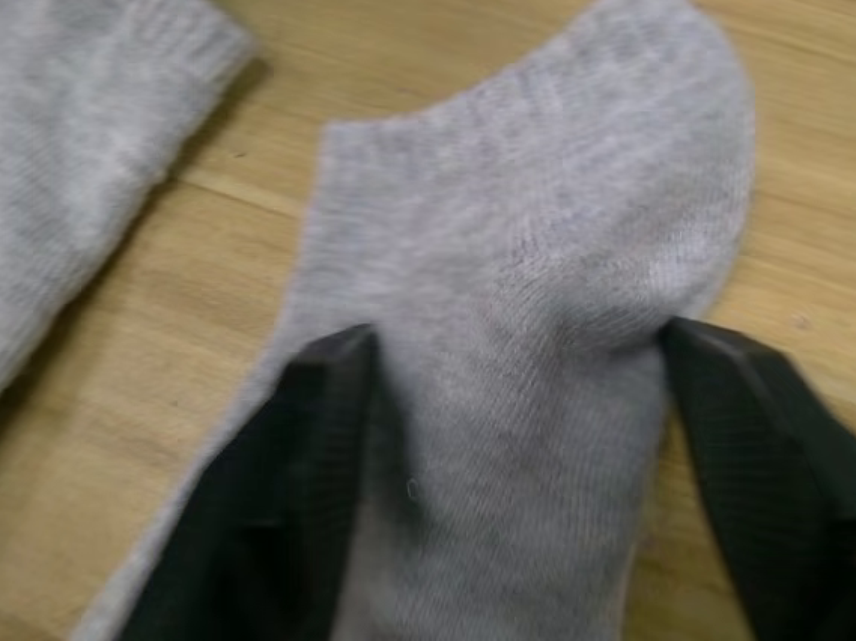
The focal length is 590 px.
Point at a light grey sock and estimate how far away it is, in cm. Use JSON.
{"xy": [518, 227], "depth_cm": 9.9}
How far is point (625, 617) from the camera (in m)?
0.085
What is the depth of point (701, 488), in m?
0.086
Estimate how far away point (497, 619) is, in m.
0.084
